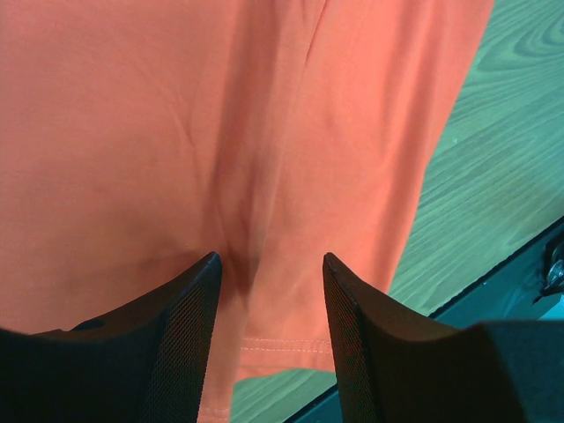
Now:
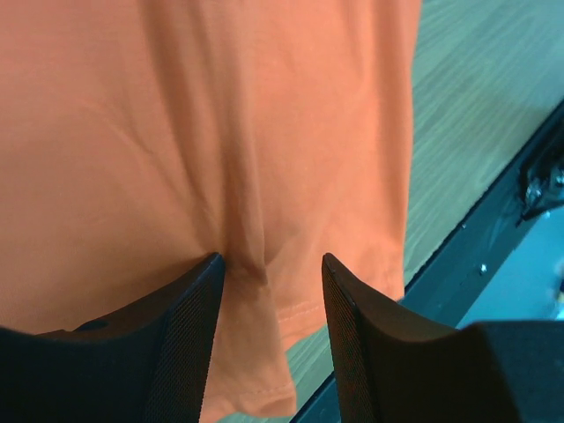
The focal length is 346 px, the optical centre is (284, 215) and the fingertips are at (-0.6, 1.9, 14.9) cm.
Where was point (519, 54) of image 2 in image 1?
[563, 137]
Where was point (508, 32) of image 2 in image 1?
[556, 115]
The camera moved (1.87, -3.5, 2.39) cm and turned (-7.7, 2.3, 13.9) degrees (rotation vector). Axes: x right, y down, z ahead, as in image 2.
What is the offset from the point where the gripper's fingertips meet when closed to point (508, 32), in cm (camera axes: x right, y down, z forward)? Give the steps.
Same point in image 1: (556, 115)
Lens distortion: small
With the camera's turn undone = (556, 115) rotated by (7.7, -2.3, -13.9) degrees = (512, 2)
Disparity in y = 2 - 32 = -30 px
Pixels from centre = 2 - 215 = -213 px
Depth = (focal length * move down - pixels from centre * move ahead) / disparity = (346 * (-3.5) - (-213) * 2.39) / (-30) = (-1211 - (-509.07)) / (-30) = -701.93 / (-30) = 23.4 cm
Right of the camera: about 15.3 cm
Down from the camera: about -12.6 cm
Offset = (right, down, depth) - fingertips = (15.3, -12.6, 23.4) - (-0.6, 1.9, 14.9) = (15.9, -14.5, 8.5) cm
Between the fingers? no
